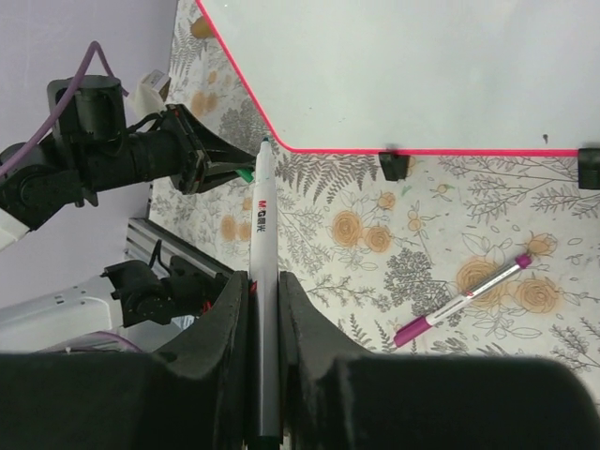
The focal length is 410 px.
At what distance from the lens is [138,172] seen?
44.4 cm

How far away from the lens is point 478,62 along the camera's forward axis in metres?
0.278

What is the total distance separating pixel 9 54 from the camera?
623mm

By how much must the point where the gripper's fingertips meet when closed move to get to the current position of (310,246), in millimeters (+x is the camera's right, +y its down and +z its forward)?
(25, 5, 337)

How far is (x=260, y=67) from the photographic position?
40.0cm

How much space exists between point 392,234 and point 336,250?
0.238ft

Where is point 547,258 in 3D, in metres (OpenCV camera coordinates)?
(0.187, 0.025, 0.320)

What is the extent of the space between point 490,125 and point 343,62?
124mm

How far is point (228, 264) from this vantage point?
0.595m

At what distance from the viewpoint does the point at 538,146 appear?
0.983ft

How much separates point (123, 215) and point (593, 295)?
2.604 ft

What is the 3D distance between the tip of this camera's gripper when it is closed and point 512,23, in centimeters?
22.1

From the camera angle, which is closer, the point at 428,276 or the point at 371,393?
the point at 371,393

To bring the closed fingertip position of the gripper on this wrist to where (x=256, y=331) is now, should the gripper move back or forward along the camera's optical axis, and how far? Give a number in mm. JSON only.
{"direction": "back", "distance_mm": 39}

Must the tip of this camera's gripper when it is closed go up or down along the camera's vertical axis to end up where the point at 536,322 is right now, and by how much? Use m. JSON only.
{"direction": "down", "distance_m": 0.055}

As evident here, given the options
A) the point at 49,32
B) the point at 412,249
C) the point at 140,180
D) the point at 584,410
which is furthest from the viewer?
the point at 49,32

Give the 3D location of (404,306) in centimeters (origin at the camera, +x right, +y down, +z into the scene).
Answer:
(10.0, 7.9, 40.0)

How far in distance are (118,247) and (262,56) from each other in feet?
2.020

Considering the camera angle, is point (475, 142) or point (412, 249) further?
point (412, 249)

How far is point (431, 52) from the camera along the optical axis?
291mm

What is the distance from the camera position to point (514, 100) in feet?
0.933

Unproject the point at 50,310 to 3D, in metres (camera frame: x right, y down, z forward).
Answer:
(-0.303, 0.104, 0.463)

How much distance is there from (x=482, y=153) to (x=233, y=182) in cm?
35.3

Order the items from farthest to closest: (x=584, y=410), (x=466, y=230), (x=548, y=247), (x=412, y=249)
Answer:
(x=412, y=249)
(x=466, y=230)
(x=548, y=247)
(x=584, y=410)

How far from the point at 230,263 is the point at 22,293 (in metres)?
0.455

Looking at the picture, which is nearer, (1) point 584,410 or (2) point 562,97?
(1) point 584,410

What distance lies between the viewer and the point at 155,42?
788 mm
